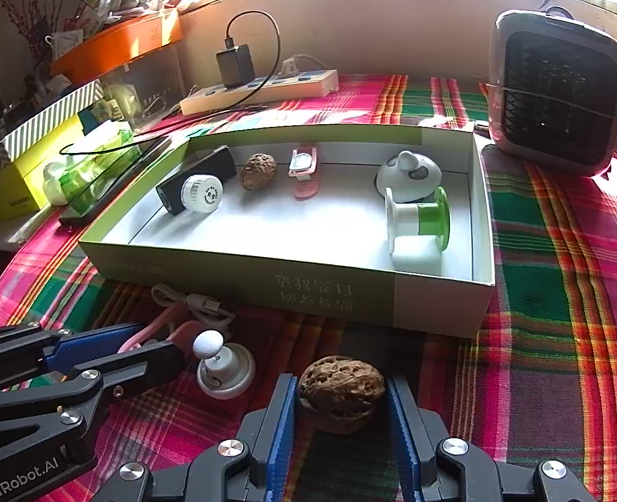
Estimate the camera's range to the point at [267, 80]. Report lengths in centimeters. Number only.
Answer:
43.3
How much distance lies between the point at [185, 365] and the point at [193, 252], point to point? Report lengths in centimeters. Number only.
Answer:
5.3
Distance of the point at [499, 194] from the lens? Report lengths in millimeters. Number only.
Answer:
205
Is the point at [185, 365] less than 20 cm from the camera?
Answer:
Yes.
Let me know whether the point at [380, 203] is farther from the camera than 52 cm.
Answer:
No.
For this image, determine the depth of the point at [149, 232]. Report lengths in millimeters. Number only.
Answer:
237
